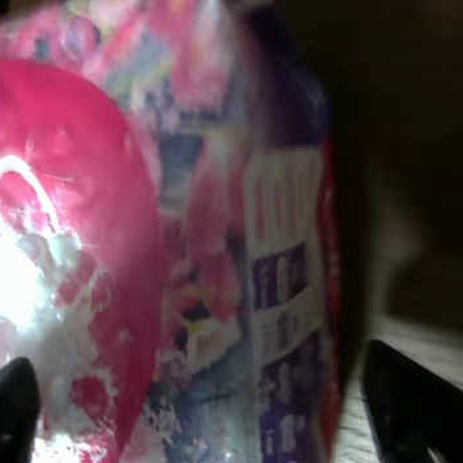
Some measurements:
Looking at the image, how far left or right of the fingertips is the package located at 97,148 in metres?
Answer: left by 0.015 m
Based on the hand-eye camera, up or down to aim at the package located at 97,148?
A: down
B: up
Answer: B
